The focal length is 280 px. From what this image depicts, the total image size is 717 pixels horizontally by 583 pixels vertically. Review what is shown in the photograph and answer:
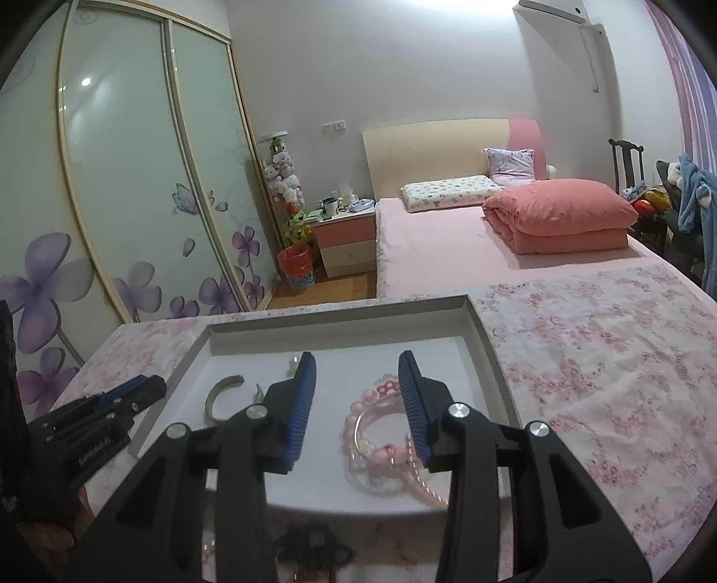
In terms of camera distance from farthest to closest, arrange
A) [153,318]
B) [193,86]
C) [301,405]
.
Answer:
[193,86] > [153,318] > [301,405]

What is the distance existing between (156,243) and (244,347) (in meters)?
1.079

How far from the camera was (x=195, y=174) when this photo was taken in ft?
4.058

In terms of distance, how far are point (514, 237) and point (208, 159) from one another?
67.33 inches

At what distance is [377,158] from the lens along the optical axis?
1884mm

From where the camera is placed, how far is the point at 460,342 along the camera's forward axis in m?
0.258

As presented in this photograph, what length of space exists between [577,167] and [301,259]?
2563 mm

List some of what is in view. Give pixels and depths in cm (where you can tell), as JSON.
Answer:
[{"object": "cuff", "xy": [220, 395], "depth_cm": 25.6}, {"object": "pink bracelets", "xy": [381, 431]}, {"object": "tray", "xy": [321, 463], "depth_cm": 17.8}]

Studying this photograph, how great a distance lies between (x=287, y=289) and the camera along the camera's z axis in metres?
2.126

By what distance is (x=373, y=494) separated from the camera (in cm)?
15.0

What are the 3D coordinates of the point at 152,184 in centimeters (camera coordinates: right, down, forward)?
(-96.9, -50.8, 95.9)

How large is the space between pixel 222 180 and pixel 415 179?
137.1cm

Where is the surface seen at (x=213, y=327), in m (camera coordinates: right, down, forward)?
(-0.189, 0.046, 0.327)

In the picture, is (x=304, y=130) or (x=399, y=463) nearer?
(x=399, y=463)

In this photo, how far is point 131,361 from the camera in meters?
0.344

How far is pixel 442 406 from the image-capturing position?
81mm

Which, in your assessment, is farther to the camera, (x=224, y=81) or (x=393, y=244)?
(x=224, y=81)

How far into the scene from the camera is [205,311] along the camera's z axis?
1.317 m
